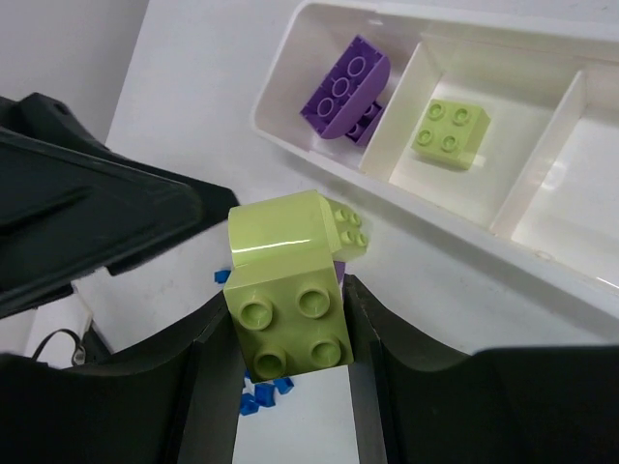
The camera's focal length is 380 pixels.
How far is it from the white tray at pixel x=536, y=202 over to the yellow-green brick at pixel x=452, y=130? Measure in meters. 0.059
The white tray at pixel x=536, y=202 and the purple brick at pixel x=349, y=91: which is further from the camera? purple brick
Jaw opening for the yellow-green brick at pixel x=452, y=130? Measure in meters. 0.036
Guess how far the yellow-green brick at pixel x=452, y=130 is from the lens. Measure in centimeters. 21.5
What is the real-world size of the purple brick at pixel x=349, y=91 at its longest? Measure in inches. 2.4
